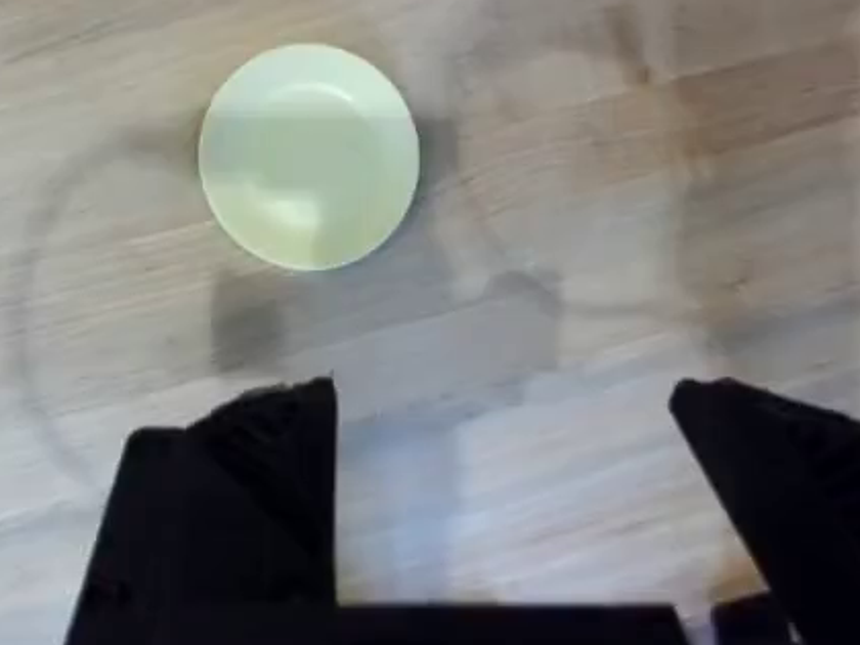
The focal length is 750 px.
- Would you say the pale yellow-cream plate is wider than 7 cm?
Options: Yes | No
- Yes
- Please report the distance between the lens and the pale yellow-cream plate.
Options: 57.1 cm | 39.3 cm
- 39.3 cm
